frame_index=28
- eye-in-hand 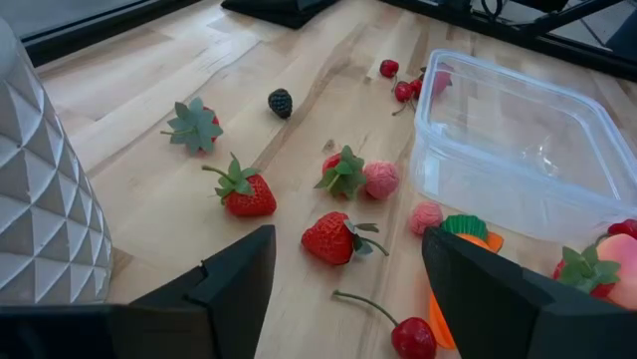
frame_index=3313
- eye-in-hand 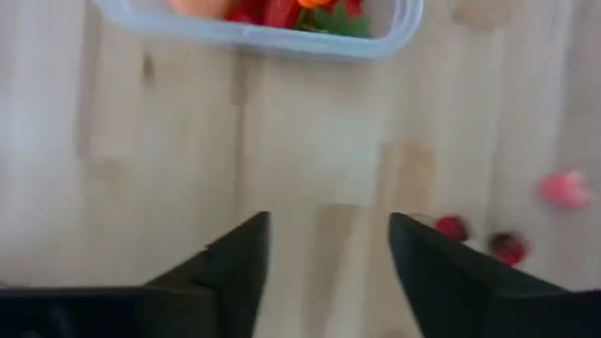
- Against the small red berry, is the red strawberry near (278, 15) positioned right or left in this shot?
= left
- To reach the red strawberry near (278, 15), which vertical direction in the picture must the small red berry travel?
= up
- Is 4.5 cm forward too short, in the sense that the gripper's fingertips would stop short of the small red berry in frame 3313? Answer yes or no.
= yes
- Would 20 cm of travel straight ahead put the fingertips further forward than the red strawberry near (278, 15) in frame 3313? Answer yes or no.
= yes
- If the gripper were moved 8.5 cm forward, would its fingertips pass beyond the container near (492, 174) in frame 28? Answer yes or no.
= no
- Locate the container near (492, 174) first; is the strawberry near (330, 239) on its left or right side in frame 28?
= left
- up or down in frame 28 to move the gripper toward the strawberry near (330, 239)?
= down
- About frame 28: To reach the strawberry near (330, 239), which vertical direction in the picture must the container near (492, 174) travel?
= down
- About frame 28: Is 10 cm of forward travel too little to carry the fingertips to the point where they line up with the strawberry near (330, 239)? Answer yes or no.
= no
